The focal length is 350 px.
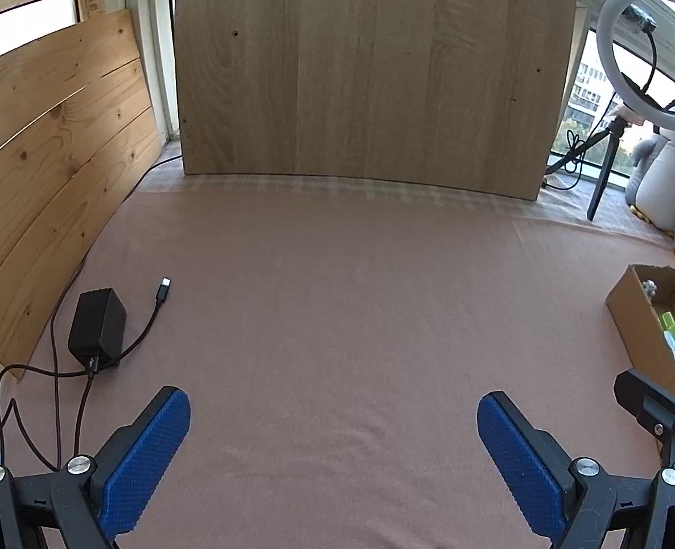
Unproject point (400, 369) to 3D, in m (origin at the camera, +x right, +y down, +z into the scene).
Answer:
(0.054, 0.081, 0.289)

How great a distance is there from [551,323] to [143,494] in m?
0.39

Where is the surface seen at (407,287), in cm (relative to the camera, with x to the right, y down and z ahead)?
(7.1, 1.4, 35.4)

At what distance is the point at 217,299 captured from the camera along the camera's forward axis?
0.33 m

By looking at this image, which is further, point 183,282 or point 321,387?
point 183,282

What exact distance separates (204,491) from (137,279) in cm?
23.8

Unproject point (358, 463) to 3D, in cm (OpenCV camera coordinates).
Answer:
(1.6, 14.0, 23.2)

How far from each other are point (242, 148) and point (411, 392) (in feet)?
1.28

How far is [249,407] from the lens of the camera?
258mm

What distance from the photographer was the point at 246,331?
0.31 meters

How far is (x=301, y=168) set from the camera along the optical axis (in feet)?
1.59

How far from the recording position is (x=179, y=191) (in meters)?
0.46

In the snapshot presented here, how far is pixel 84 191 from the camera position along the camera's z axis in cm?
34.9

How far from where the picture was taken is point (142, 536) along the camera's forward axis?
0.17m

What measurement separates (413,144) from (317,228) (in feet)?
0.62

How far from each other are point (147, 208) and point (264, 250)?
201 mm

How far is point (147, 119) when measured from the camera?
479 mm

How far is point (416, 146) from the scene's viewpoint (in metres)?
0.46

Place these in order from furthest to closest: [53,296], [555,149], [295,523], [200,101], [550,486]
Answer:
[555,149] > [200,101] > [53,296] > [295,523] > [550,486]

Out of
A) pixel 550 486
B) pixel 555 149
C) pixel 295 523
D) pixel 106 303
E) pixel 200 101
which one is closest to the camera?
pixel 550 486

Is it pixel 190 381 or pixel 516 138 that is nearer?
pixel 190 381

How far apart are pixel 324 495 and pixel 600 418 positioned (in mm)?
272

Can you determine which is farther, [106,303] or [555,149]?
[555,149]
